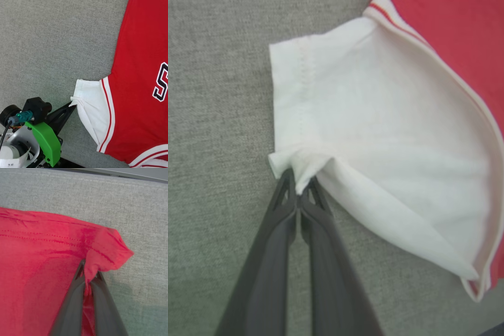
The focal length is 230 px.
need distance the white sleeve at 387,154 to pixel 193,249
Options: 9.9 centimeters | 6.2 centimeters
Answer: 9.9 centimeters
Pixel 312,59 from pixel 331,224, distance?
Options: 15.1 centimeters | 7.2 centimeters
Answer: 7.2 centimeters
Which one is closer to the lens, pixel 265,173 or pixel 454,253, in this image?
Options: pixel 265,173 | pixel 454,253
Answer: pixel 265,173
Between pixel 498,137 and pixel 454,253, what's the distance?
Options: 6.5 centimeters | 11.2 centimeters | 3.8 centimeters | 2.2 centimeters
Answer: 6.5 centimeters
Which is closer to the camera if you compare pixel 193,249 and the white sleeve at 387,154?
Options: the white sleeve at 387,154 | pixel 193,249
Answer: pixel 193,249
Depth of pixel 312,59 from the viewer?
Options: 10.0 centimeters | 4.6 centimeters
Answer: 10.0 centimeters
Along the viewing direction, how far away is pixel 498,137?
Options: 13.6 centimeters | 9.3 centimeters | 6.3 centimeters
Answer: 13.6 centimeters
